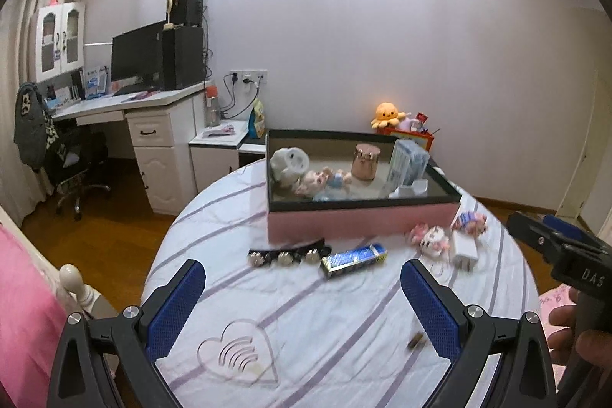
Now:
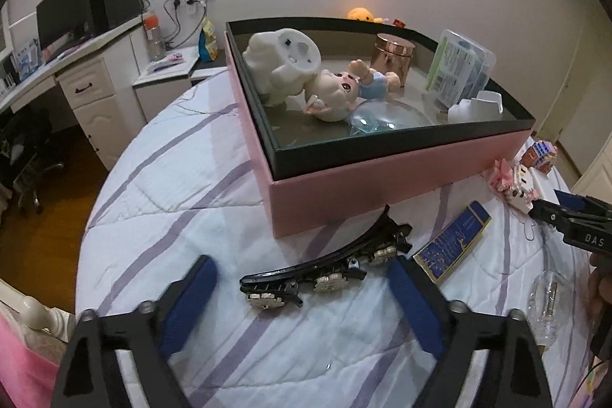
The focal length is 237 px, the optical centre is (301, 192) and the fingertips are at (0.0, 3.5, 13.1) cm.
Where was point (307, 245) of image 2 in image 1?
[281, 247]
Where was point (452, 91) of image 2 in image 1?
[398, 182]
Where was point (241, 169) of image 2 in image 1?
[261, 213]
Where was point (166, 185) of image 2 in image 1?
[223, 213]
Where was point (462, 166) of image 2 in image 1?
[384, 224]
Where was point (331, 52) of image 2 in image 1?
[331, 154]
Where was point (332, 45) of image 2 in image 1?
[332, 150]
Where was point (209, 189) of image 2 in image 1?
[245, 219]
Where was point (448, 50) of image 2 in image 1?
[397, 155]
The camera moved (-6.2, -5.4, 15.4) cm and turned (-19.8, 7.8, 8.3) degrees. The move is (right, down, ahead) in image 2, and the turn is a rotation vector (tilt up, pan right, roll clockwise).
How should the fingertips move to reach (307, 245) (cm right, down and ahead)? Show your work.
Same point in image 1: (281, 247)
Lens distortion: small
Without the rotation = (281, 247) rotated by (19.8, -7.8, -8.3) degrees = (251, 169)
Parallax in y = 169 - 245 = -76 px
Pixels from centre = 169 - 192 = -23 px
Depth = (focal length * move down - pixels from centre * move ahead) / parallax = (237 * (-5.4) - (-23) * 15.4) / (-76) = (-1279.8 - (-354.2)) / (-76) = -925.6 / (-76) = 12.2 cm
Right of the camera = (x - centre x) * depth / focal length = (307 - 301) * 12.2 / 237 = 0.3 cm
Down from the camera = (y - centre y) * depth / focal length = (245 - 192) * 12.2 / 237 = 2.7 cm
From the fingertips = (right, down, depth) - fingertips = (0.3, 2.7, 12.2) - (0.0, 3.5, 13.1) = (0.3, -0.8, -0.9) cm
Between the fingers? yes
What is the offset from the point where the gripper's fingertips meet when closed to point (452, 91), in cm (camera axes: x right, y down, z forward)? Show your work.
Same point in image 1: (398, 182)
Lens distortion: too large to triangulate
Depth by eye ~ 19.6 cm
Right of the camera ~ 15.9 cm
Down from the camera ~ -10.7 cm
From the fingertips = (right, down, depth) - fingertips = (15.9, -10.7, 19.6) - (0.0, 3.5, 13.1) = (15.9, -14.2, 6.5) cm
Between the fingers? no
